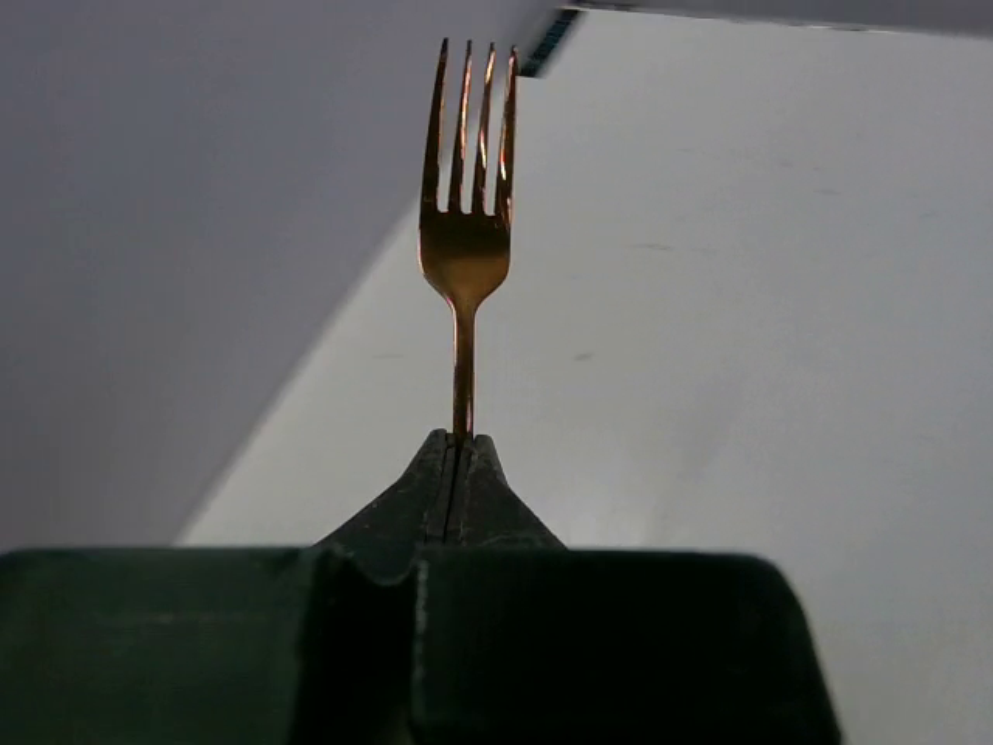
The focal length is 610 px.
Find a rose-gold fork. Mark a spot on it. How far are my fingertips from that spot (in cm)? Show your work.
Where the fingertips would meet: at (462, 447), depth ≈ 14.9 cm
Rose-gold fork: at (463, 252), depth ≈ 15.4 cm
Ahead = object depth - fingertip depth = 15.4 - 14.9 = 0.5 cm
Right of the fingertips ≈ 0.0 cm
Down from the fingertips ≈ -4.9 cm
Straight-line distance = √(ahead² + right² + down²) = √(0.5² + 0.0² + (-4.9)²) = 4.9 cm
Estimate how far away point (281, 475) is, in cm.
46.1
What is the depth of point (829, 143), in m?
0.473
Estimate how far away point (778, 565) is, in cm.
35.2
